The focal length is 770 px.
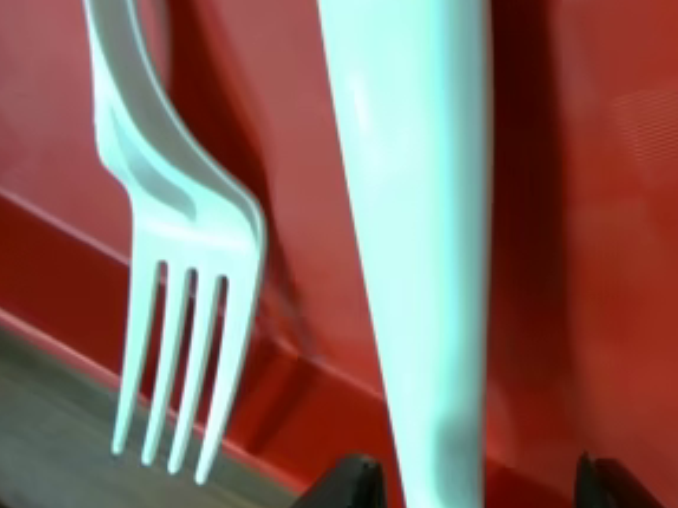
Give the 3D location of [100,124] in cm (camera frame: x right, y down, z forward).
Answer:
(-3.3, -1.9, 11.7)

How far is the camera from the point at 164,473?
0.656 ft

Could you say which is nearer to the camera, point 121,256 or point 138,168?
point 138,168

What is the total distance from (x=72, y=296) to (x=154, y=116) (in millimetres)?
52

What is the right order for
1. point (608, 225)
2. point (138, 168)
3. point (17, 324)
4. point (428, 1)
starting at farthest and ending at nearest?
point (17, 324) > point (138, 168) > point (608, 225) > point (428, 1)

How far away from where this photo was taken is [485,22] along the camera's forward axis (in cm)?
8.1

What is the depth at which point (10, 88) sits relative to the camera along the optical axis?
0.143 meters

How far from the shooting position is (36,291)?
15.3 cm

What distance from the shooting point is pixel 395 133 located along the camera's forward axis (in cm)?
8.5

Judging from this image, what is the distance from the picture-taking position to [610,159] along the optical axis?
0.299 feet

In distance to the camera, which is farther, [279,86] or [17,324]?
[17,324]

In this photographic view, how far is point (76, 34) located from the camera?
0.417ft

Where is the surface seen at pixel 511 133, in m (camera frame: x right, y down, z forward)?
(0.023, -0.016, 0.097)

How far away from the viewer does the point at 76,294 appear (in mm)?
152

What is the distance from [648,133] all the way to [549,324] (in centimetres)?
3.4

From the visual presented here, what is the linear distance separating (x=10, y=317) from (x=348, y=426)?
65 millimetres

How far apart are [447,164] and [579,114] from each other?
2.0 centimetres

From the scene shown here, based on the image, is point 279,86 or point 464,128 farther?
point 279,86

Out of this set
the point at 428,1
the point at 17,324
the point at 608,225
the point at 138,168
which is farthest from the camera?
the point at 17,324

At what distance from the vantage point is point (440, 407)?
102 mm

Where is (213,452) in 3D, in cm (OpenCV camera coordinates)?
(-2.0, 3.3, 13.7)

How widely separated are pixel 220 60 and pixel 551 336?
2.49 inches

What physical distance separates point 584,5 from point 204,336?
0.084 m
